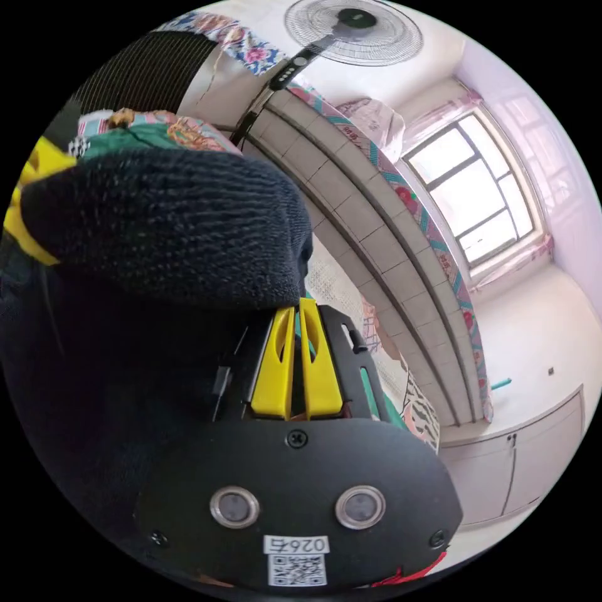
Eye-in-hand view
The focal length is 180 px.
Between pixel (242, 374) and pixel (335, 223), what's closest to the camera?
Answer:
pixel (242, 374)
Please report the distance between the lens and pixel (419, 207).
Answer:
71.3 cm
Could you check which is nearer to the camera, pixel (189, 443) or pixel (274, 384)?
Answer:
pixel (189, 443)
